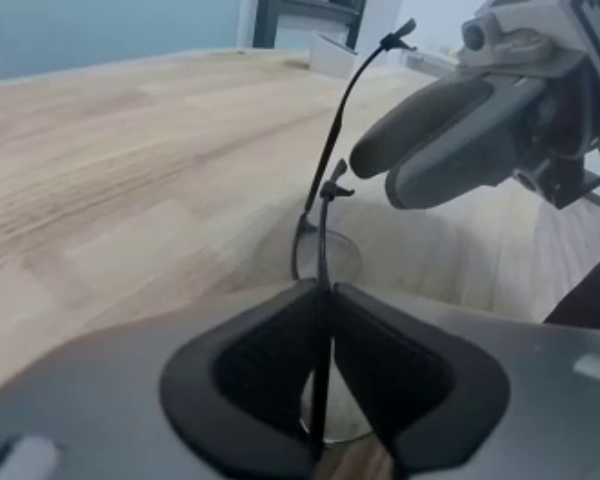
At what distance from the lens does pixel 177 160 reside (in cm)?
23.9

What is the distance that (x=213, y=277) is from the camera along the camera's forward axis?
0.17 meters

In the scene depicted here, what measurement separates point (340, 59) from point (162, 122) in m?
0.47

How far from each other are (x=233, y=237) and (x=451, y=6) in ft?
9.07

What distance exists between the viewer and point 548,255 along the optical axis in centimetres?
22.1

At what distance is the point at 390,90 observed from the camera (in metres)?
0.58

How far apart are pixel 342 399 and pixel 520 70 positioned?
0.20m

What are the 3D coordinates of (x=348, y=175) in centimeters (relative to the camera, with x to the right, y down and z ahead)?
(4.9, -6.4, 26.9)

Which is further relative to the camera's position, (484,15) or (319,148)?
(319,148)

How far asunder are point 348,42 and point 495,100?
6.622 ft

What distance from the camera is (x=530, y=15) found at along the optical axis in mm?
84

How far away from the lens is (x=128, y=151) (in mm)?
234

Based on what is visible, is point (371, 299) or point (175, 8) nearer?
point (371, 299)

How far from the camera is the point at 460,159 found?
0.11 m

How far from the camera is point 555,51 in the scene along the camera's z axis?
0.09m

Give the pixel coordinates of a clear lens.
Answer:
(328, 259)

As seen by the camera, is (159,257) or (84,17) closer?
(159,257)

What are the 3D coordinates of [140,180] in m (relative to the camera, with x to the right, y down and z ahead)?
(-0.133, -0.042, 0.211)
